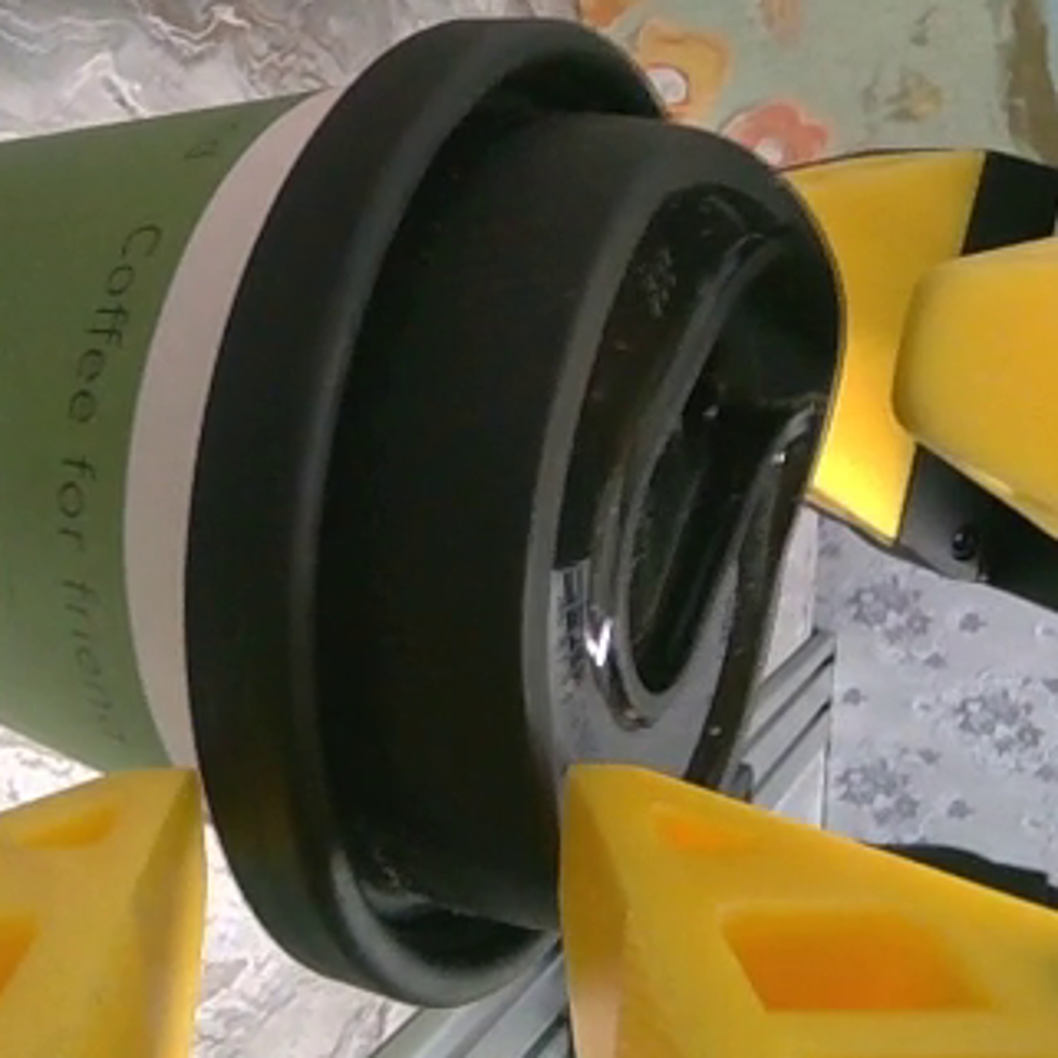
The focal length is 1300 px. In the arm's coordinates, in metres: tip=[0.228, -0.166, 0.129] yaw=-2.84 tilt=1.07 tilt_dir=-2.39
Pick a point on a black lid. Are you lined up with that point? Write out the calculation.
Black lid: pixel (410, 552)
Where the gripper would land, going straight down: (380, 838)
Gap right in the image ≈ -0.004 m
Gap up in the image ≈ 0.022 m
Image right, in the arm's axes = (cos(yaw), sin(yaw)) = (cos(-2.84), sin(-2.84)) = (-0.955, -0.297)
Image up, in the arm's axes = (-sin(yaw), cos(yaw)) = (0.297, -0.955)
Move = gap right · image right + gap up · image up = -0.004 · (-0.955, -0.297) + 0.022 · (0.297, -0.955) = (0.010, -0.020) m
Target = tip + move = (0.228, -0.166) + (0.010, -0.020) = (0.238, -0.186) m
Length of the move = √(0.010² + (-0.020)²) = 0.022 m
Lined up (within 0.02 m)? 0.022 ≥ 0.02, so no
